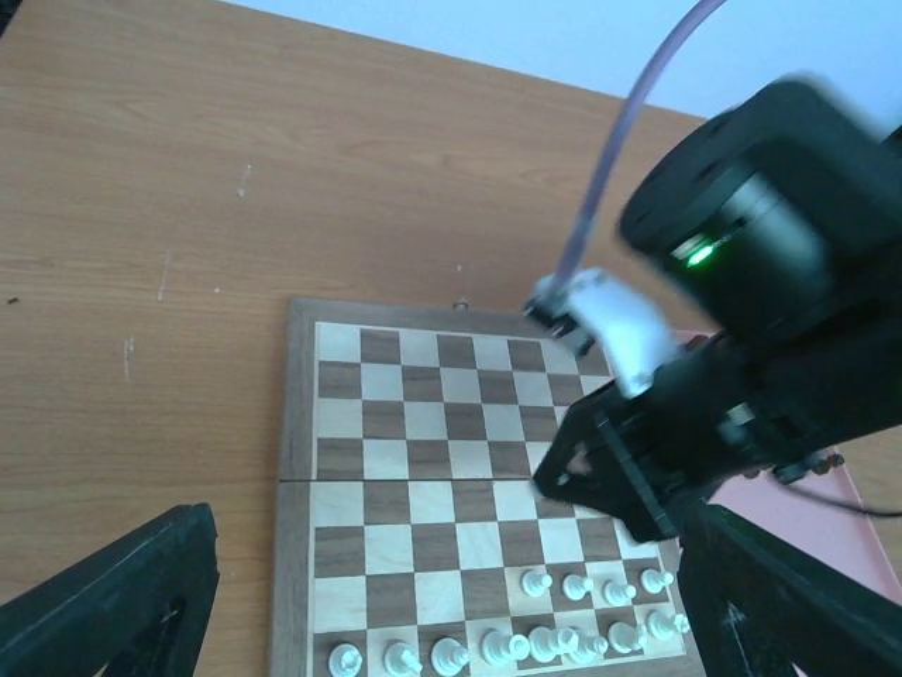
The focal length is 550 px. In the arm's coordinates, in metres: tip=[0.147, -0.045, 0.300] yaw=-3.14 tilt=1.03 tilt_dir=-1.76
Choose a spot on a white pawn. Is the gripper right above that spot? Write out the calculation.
White pawn: pixel (448, 656)
Where the gripper would land: (308, 642)
Offset right in the image ≈ 0.080 m
Offset up in the image ≈ -0.006 m
Image right, in the arm's axes = (cos(yaw), sin(yaw)) = (cos(-3.14), sin(-3.14)) = (-1.000, -0.002)
Image up, in the arm's axes = (-sin(yaw), cos(yaw)) = (0.002, -1.000)
Move = offset right × image right + offset up × image up = 0.080 × (-1.000, -0.002) + (-0.006) × (0.002, -1.000) = (-0.080, 0.006) m
Target = tip + move = (0.147, -0.045) + (-0.080, 0.006) = (0.067, -0.039) m
Distance to move = √((-0.080)² + 0.006²) = 0.080 m
Lined up (within 0.02 m)? 0.080 ≥ 0.02, so no
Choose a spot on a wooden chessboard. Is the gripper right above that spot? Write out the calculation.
Wooden chessboard: pixel (424, 415)
Where the gripper would land: (308, 642)
Offset right in the image ≈ 0.062 m
Offset up in the image ≈ 0.148 m
Image right, in the arm's axes = (cos(yaw), sin(yaw)) = (cos(-3.14), sin(-3.14)) = (-1.000, -0.002)
Image up, in the arm's axes = (-sin(yaw), cos(yaw)) = (0.002, -1.000)
Move = offset right × image right + offset up × image up = 0.062 × (-1.000, -0.002) + 0.148 × (0.002, -1.000) = (-0.062, -0.148) m
Target = tip + move = (0.147, -0.045) + (-0.062, -0.148) = (0.085, -0.193) m
Distance to move = √((-0.062)² + (-0.148)²) = 0.160 m
Lined up (within 0.02 m)? 0.160 ≥ 0.02, so no
